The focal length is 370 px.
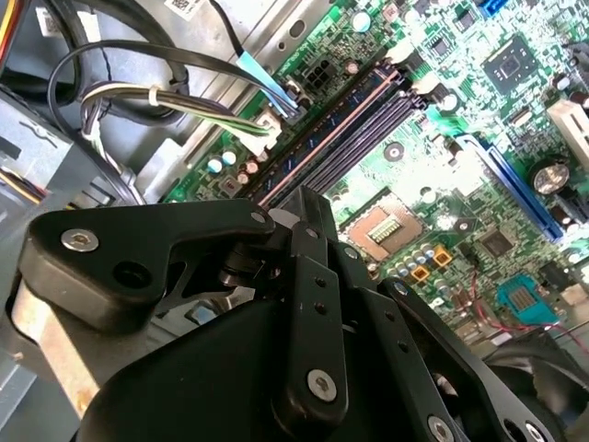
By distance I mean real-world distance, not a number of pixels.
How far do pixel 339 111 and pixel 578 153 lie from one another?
0.146 meters

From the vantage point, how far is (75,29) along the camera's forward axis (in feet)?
0.519

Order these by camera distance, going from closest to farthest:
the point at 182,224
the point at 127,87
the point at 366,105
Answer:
1. the point at 182,224
2. the point at 127,87
3. the point at 366,105

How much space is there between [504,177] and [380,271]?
0.100m

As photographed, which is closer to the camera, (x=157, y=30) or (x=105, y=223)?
(x=105, y=223)

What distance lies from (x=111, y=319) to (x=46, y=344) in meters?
0.014

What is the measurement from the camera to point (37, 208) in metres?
0.169

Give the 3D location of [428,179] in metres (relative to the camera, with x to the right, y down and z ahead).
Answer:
(0.084, -0.026, 0.225)

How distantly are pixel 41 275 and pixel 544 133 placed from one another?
24.8 centimetres

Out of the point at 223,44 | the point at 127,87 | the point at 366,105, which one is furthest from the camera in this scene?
the point at 223,44

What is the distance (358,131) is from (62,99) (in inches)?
6.09

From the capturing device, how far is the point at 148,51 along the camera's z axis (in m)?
0.151

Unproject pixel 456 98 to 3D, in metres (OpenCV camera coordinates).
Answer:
(0.089, -0.066, 0.197)

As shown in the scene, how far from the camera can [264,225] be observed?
4.44 inches

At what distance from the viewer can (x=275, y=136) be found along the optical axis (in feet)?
0.606

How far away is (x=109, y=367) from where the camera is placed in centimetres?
6.1

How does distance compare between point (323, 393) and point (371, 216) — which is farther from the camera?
point (371, 216)

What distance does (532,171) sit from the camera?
8.67 inches

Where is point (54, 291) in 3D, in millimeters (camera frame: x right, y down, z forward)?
(-42, 13, 64)

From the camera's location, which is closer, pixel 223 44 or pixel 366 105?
pixel 366 105

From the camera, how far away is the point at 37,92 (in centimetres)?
17.7

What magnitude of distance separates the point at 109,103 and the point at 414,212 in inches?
7.64

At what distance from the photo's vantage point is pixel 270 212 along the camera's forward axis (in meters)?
0.131
